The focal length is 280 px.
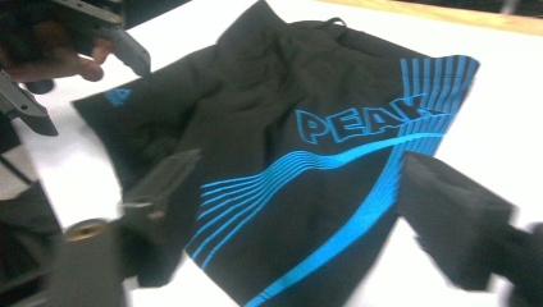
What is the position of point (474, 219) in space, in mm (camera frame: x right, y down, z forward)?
(46, 15, 62)

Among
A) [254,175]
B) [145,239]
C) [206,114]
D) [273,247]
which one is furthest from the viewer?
[206,114]

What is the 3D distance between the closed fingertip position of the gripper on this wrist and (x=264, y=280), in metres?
0.111

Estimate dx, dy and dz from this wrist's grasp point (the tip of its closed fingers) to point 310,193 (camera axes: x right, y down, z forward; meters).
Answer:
(0.024, 0.024, 0.113)

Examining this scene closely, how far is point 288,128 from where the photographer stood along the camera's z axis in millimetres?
283

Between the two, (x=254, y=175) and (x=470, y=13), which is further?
(x=470, y=13)

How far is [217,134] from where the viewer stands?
29.1 cm

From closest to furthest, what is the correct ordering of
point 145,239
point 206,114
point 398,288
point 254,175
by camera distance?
1. point 145,239
2. point 398,288
3. point 254,175
4. point 206,114

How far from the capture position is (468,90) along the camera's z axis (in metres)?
0.282

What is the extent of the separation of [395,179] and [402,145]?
1.58 inches

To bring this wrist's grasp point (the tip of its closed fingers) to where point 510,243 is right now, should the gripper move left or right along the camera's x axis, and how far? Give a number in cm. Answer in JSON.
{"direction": "right", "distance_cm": 4.4}

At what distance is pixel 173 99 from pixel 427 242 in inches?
13.26

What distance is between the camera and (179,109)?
33.7 centimetres

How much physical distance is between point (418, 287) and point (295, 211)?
0.308 ft

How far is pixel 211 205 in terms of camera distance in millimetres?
231

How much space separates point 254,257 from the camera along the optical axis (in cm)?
20.0

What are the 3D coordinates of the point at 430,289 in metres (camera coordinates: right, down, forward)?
(0.100, 0.084, 0.172)

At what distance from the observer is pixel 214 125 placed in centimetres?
30.2

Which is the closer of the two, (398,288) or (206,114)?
(398,288)

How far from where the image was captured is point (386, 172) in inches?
9.08

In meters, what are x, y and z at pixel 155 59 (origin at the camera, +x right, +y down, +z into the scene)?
(-0.190, -0.157, 0.458)

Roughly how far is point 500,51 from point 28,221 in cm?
53.0

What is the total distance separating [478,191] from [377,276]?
0.448ft

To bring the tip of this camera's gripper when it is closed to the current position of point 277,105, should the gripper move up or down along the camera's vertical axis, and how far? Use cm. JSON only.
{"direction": "up", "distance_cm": 6.2}

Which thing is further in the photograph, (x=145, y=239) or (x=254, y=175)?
(x=254, y=175)

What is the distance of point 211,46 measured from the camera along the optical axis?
0.426 m

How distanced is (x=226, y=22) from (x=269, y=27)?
132 millimetres
